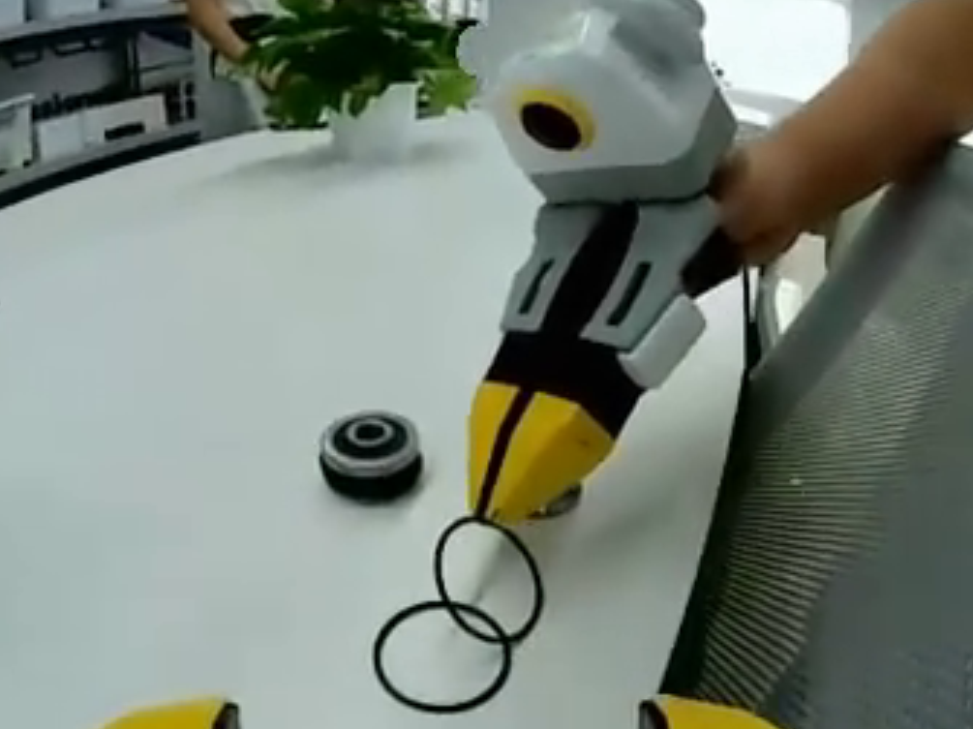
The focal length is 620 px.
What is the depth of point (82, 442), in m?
0.28
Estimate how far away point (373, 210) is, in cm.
63.7
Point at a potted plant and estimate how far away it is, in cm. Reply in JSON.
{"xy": [349, 53], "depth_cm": 76.9}
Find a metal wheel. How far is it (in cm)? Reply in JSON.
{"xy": [373, 454], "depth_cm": 24.7}
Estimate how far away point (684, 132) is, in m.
0.17
